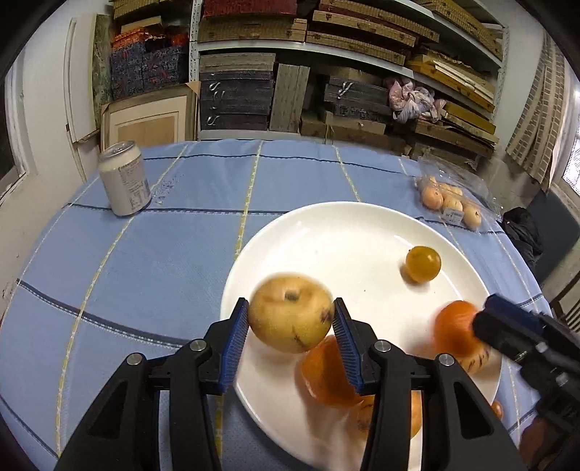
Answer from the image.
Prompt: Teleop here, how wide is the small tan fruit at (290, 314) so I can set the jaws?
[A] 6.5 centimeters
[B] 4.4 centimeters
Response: B

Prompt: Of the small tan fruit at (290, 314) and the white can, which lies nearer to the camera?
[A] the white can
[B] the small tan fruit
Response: B

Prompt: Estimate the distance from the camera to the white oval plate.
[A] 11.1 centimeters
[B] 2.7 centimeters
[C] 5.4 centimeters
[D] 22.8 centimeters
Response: D

